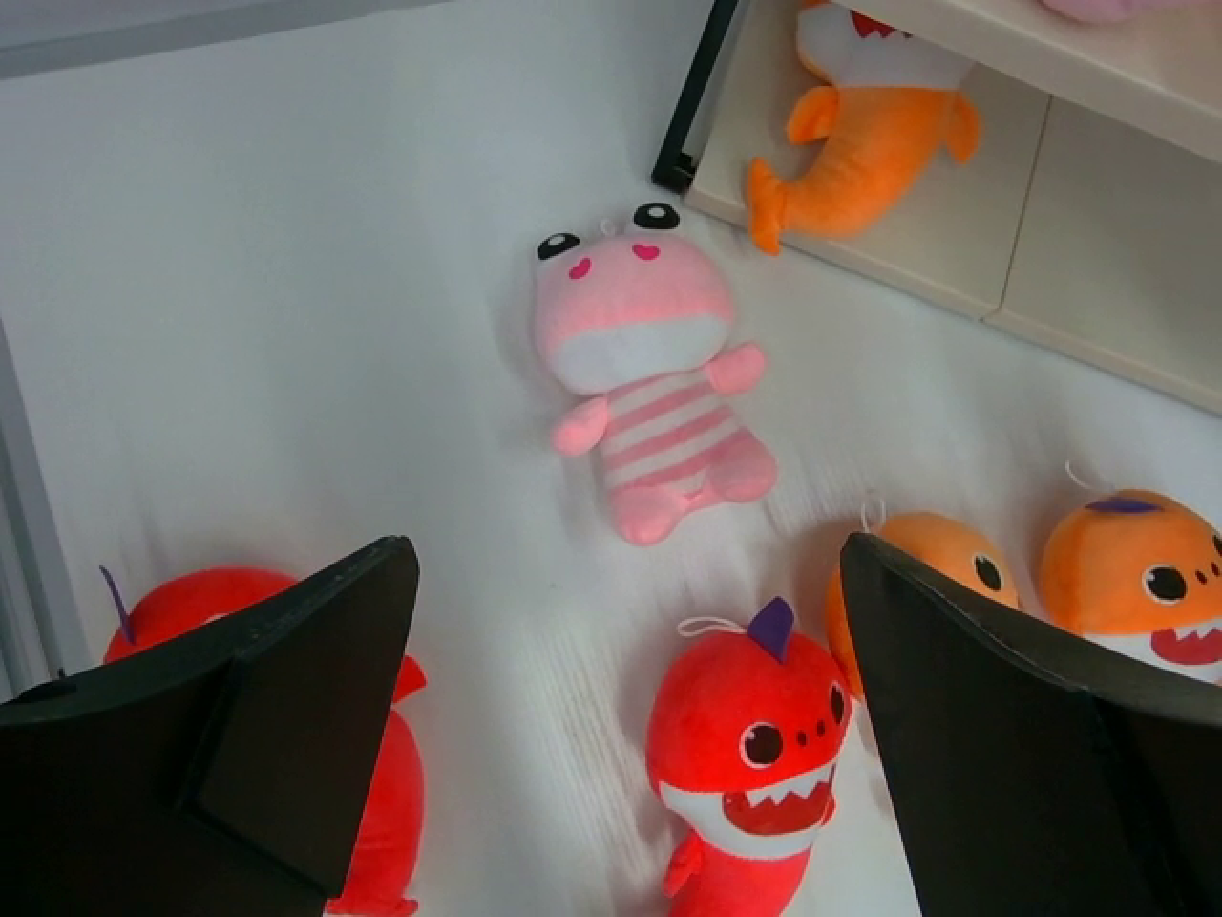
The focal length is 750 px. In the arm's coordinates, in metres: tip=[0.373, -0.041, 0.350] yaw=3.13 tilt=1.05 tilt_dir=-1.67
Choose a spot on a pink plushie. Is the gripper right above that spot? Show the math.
Pink plushie: at (634, 310)
Where the gripper would land: (558, 579)
Offset right in the picture ~ 0.037 m
Offset up in the picture ~ 0.145 m
Picture right, in the arm's axes = (cos(yaw), sin(yaw)) = (cos(3.13), sin(3.13)) = (-1.000, 0.012)
Picture up, in the arm's axes = (-sin(yaw), cos(yaw)) = (-0.012, -1.000)
Move = offset right * picture right + offset up * picture up = 0.037 * (-1.000, 0.012) + 0.145 * (-0.012, -1.000) = (-0.039, -0.145) m
Goal = tip + move = (0.373, -0.041) + (-0.039, -0.145) = (0.334, -0.186) m
Length of the move = sqrt((-0.039)**2 + (-0.145)**2) = 0.150 m
Lined up (within 0.02 m)? 0.150 >= 0.02, so no
